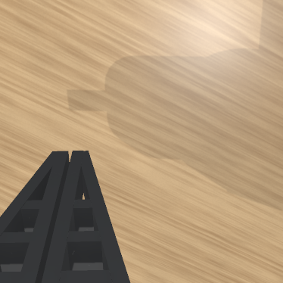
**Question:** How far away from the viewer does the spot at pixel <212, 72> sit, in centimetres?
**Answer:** It's 21.6 cm away.

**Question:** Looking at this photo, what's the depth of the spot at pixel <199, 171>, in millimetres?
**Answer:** 252 mm from the camera.

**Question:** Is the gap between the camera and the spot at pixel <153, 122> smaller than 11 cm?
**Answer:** no

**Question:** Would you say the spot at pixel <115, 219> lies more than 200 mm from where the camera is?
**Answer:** yes

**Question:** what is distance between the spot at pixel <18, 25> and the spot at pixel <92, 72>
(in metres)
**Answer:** Somewhere around 0.045 m.

